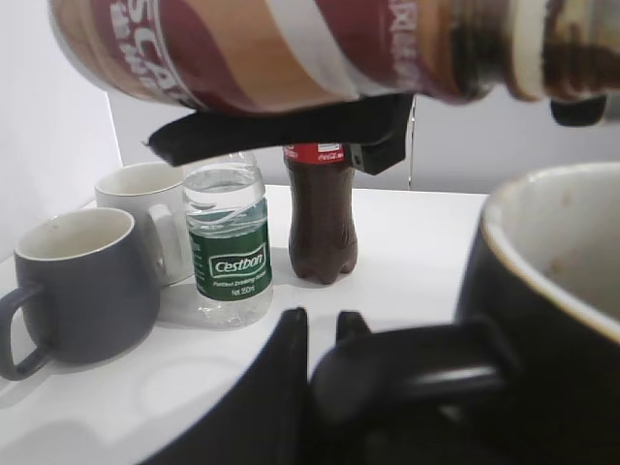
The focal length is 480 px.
> Along the viewing direction, how far away is the dark grey mug near (83,285), in cm? Digits only. Don't guess: give "NOT_FOUND" if it isn't shown.
30.9
> What's the depth of the spot at (163,303) in this frame, in cm? Digits only.
39.4
> Point to the cola bottle, then give the depth in cm. Don't guess: give "NOT_FOUND" if it isn't shown.
(321,212), 39.4 cm
